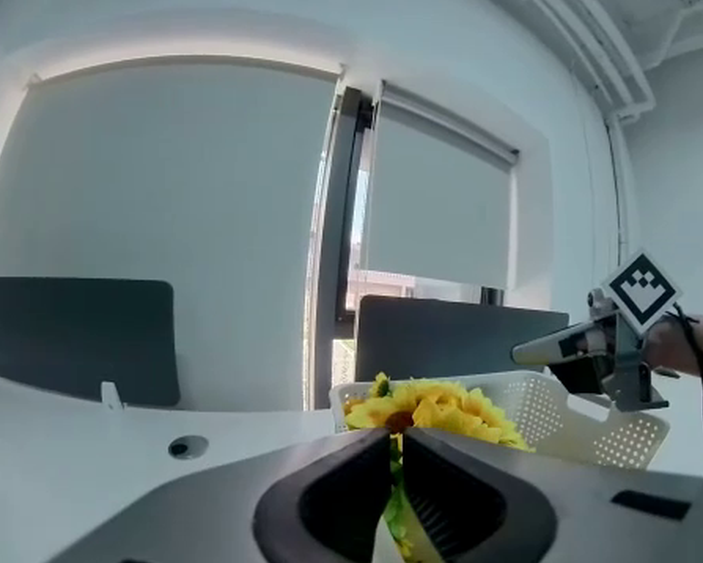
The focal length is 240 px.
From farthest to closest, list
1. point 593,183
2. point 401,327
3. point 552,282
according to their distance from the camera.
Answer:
1. point 593,183
2. point 552,282
3. point 401,327

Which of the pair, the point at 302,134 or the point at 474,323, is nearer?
the point at 474,323

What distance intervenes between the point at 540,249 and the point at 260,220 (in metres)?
0.972

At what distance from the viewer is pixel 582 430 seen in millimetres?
195

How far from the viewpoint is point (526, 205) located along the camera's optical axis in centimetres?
83.3

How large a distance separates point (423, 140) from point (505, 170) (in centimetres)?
43.5

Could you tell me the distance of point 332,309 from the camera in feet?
2.414

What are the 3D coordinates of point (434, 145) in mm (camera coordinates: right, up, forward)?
(285, 510, 791)

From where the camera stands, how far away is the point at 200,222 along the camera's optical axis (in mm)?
566

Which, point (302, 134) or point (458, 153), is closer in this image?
point (302, 134)

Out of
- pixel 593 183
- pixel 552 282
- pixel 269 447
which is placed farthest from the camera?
pixel 593 183

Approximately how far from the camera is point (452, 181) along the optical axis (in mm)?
807

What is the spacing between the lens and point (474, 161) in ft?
2.758

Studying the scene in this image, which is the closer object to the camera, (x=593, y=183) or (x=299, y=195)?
(x=299, y=195)

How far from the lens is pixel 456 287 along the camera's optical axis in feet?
2.971

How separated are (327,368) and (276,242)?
408mm

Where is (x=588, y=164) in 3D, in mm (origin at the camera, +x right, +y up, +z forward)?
(1266, 724, 877)

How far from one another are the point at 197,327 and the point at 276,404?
28.5 centimetres

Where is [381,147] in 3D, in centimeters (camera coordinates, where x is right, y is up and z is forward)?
(8.4, 44.3, 73.8)

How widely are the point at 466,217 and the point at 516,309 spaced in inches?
16.36

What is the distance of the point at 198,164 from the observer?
1.851ft

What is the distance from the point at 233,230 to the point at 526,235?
104.0 cm

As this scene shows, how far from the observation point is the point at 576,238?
0.791 meters
